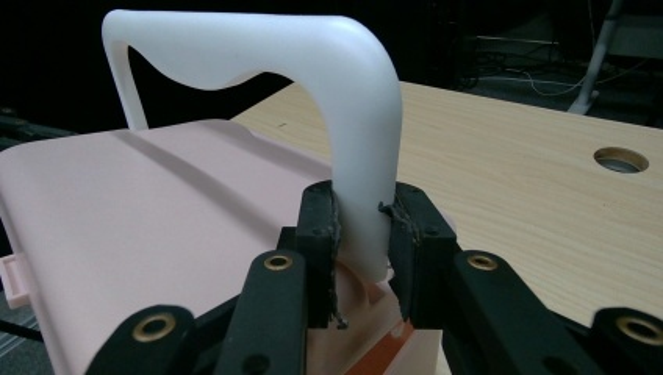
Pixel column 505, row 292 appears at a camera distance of 6 cm.
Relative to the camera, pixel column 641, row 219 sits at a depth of 32 cm.
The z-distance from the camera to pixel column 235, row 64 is 10 cm.
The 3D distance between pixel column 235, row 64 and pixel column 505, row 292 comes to 9 cm.
